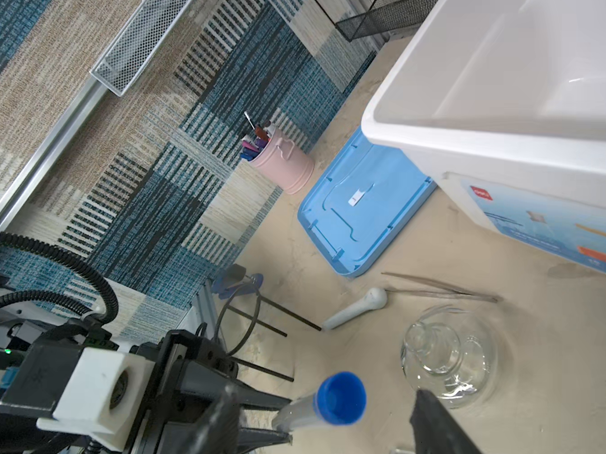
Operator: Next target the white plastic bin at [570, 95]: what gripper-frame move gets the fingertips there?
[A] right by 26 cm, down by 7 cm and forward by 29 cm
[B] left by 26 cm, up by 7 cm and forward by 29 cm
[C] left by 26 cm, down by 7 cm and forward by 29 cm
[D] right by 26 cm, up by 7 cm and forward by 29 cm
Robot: [D]
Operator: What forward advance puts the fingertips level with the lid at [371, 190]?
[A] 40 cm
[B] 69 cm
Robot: [A]
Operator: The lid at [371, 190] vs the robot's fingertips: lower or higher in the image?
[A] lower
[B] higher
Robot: [B]
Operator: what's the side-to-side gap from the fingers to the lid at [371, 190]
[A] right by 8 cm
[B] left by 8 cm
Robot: [A]
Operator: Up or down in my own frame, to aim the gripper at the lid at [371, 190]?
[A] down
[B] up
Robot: [A]
